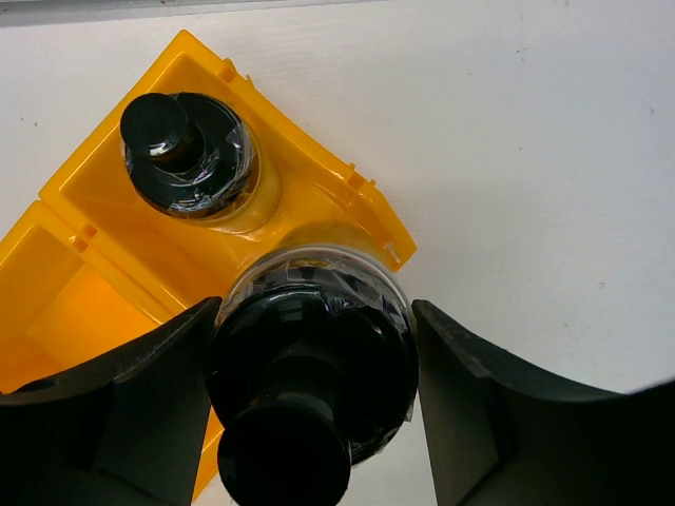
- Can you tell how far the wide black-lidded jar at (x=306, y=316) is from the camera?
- The camera is 103mm from the wide black-lidded jar at (x=306, y=316).
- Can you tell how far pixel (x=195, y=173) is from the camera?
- The camera is 177mm from pixel (x=195, y=173).
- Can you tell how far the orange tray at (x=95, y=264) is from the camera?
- The camera is 219mm from the orange tray at (x=95, y=264).
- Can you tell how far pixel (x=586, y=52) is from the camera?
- The camera is 288mm from pixel (x=586, y=52).
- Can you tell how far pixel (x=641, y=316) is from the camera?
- The camera is 297mm from pixel (x=641, y=316).
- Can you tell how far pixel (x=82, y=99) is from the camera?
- The camera is 289mm from pixel (x=82, y=99).
